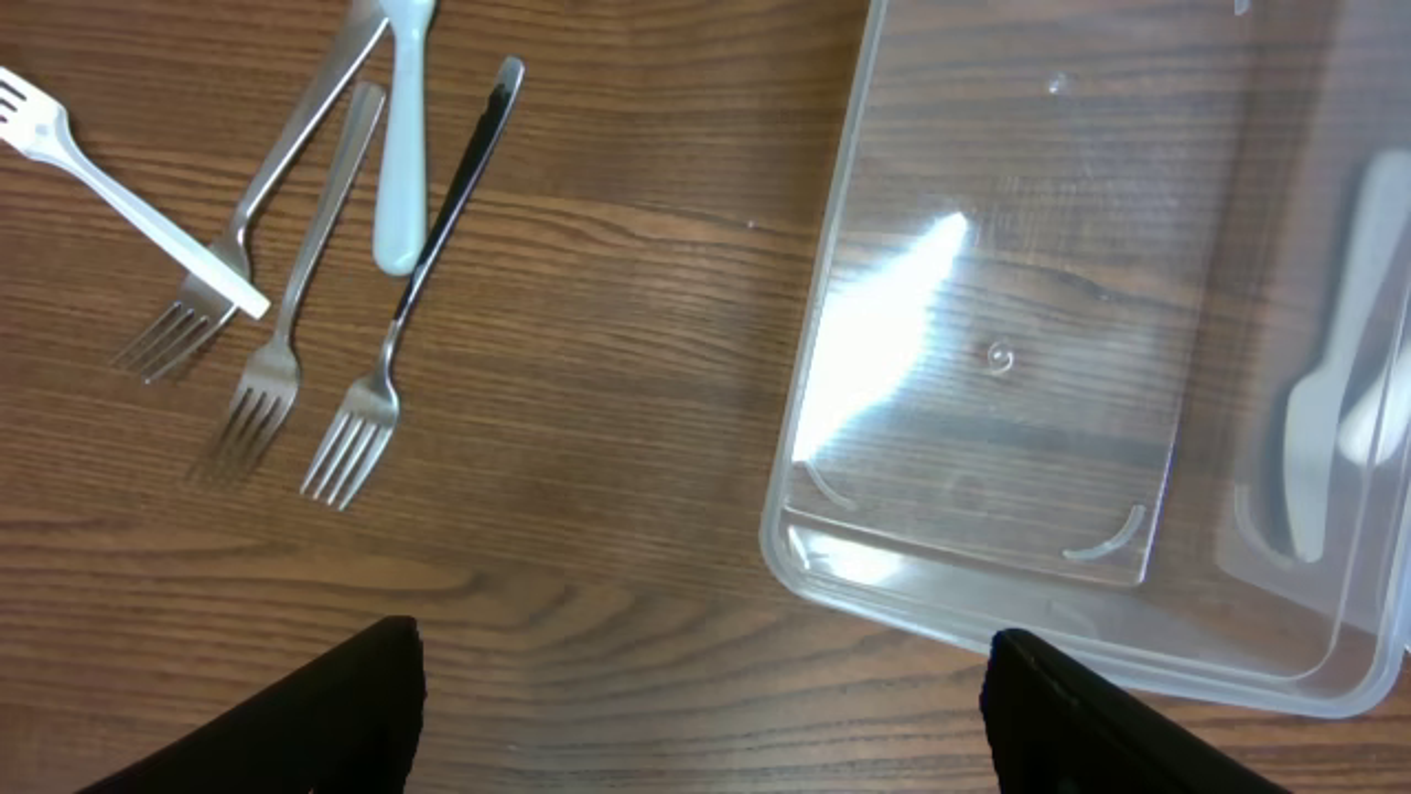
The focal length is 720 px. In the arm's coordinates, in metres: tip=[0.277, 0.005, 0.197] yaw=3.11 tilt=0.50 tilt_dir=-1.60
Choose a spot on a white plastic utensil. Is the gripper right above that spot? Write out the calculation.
White plastic utensil: pixel (36, 133)
Where the gripper would land: (703, 503)
Error right in the picture ≈ -0.285 m
Error up in the picture ≈ 0.153 m
Picture right, in the arm's axes = (cos(yaw), sin(yaw)) = (cos(3.11), sin(3.11)) = (-1.000, 0.032)
Picture up, in the arm's axes = (-sin(yaw), cos(yaw)) = (-0.032, -1.000)
Move = error right · picture right + error up · picture up = -0.285 · (-1.000, 0.032) + 0.153 · (-0.032, -1.000) = (0.280, -0.162) m
New position = tip + move = (0.277, 0.005) + (0.280, -0.162) = (0.557, -0.157) m
Distance to move = √(0.280² + (-0.162)²) = 0.323 m
Lined up (within 0.02 m)? 0.323 ≥ 0.02, so no
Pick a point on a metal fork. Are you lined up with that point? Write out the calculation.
Metal fork: pixel (267, 389)
Where the gripper would land: (703, 503)
Error right in the picture ≈ -0.186 m
Error up in the picture ≈ 0.046 m
Picture right, in the arm's axes = (cos(yaw), sin(yaw)) = (cos(3.11), sin(3.11)) = (-1.000, 0.032)
Picture up, in the arm's axes = (-sin(yaw), cos(yaw)) = (-0.032, -1.000)
Move = error right · picture right + error up · picture up = -0.186 · (-1.000, 0.032) + 0.046 · (-0.032, -1.000) = (0.185, -0.052) m
New position = tip + move = (0.277, 0.005) + (0.185, -0.052) = (0.462, -0.047) m
Distance to move = √(0.185² + (-0.052)²) = 0.192 m
Lined up (within 0.02 m)? 0.192 ≥ 0.02, so no
